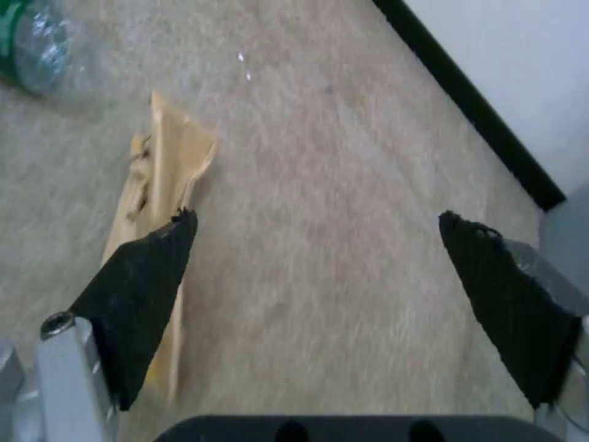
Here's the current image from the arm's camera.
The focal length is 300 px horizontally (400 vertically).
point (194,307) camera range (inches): 9.7
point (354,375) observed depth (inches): 11.5
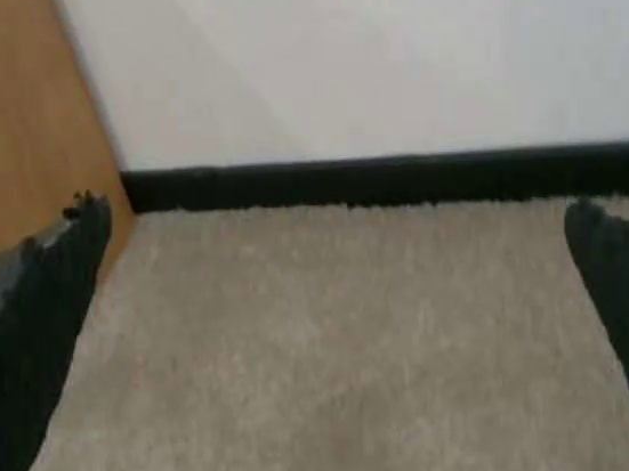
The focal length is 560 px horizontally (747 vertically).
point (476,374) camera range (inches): 19.5
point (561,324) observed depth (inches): 19.9
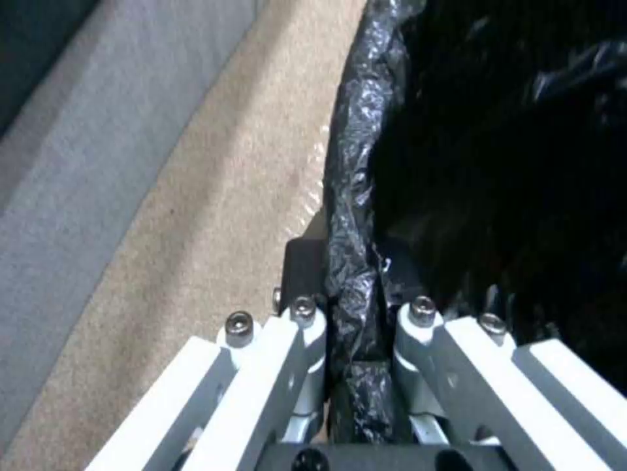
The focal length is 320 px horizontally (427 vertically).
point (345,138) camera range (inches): 4.3
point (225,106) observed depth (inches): 17.6
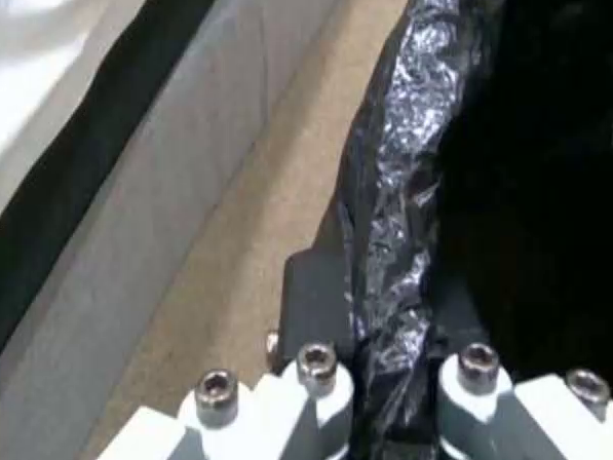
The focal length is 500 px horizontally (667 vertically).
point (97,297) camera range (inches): 17.9
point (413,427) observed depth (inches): 3.6
